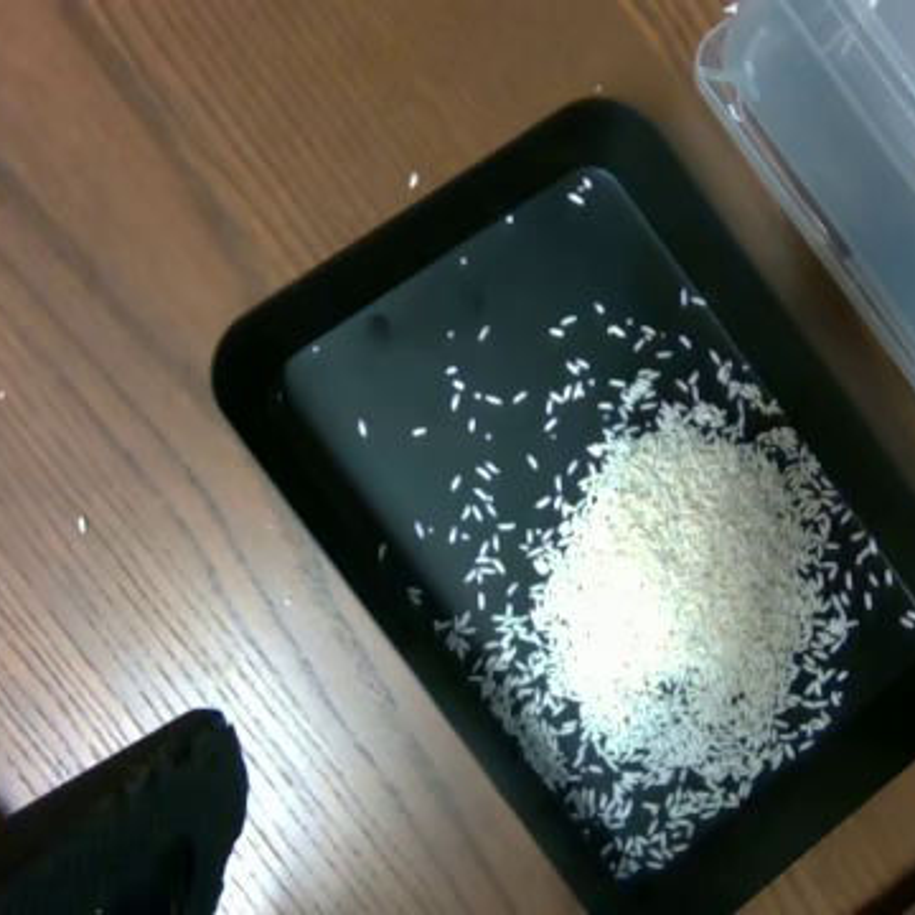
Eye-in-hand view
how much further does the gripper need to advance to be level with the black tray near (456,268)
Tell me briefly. The black tray: 25.8cm.
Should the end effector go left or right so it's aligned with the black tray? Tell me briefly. That's left.
